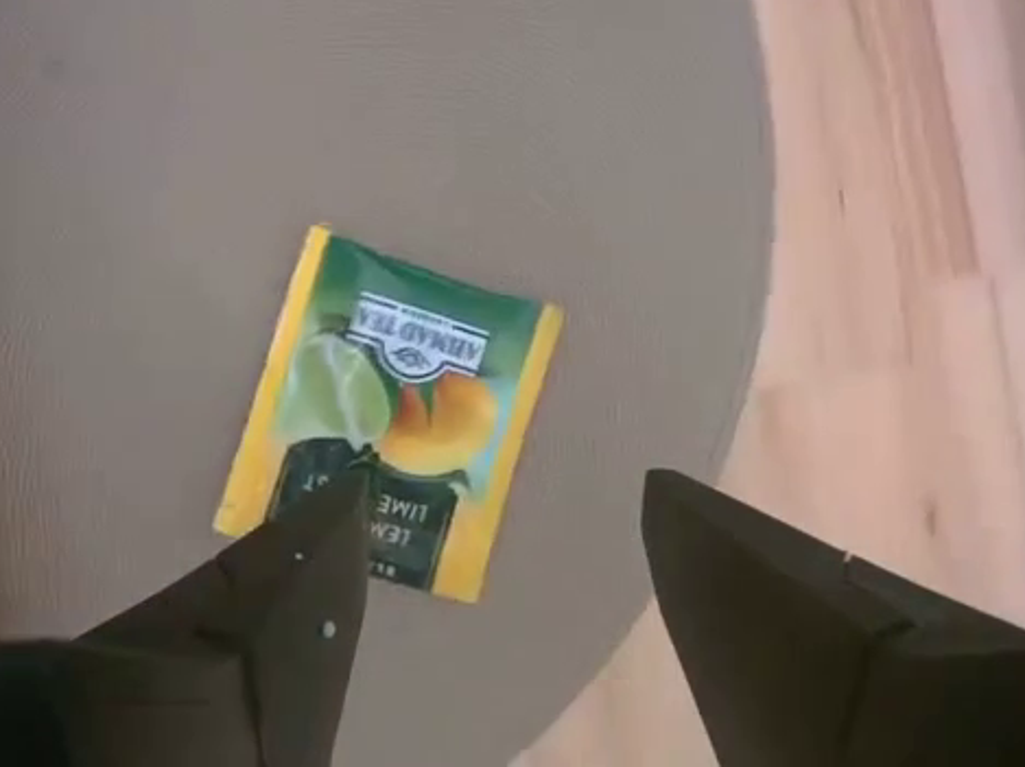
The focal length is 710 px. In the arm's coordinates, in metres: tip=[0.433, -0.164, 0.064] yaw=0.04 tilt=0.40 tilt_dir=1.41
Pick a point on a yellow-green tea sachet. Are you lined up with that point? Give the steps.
Yellow-green tea sachet: at (407, 359)
Spot straight below the gripper: (468, 460)
Error right in the picture ≈ -0.016 m
Error up in the picture ≈ 0.025 m
Picture right, in the arm's axes = (cos(yaw), sin(yaw)) = (cos(0.04), sin(0.04)) = (0.999, 0.040)
Picture up, in the arm's axes = (-sin(yaw), cos(yaw)) = (-0.040, 0.999)
Move = error right × picture right + error up × picture up = -0.016 × (0.999, 0.040) + 0.025 × (-0.040, 0.999) = (-0.017, 0.024) m
Target = tip + move = (0.433, -0.164) + (-0.017, 0.024) = (0.416, -0.140) m
Length of the move = √((-0.017)² + 0.024²) = 0.029 m
Lined up (within 0.02 m)? 0.029 ≥ 0.02, so no
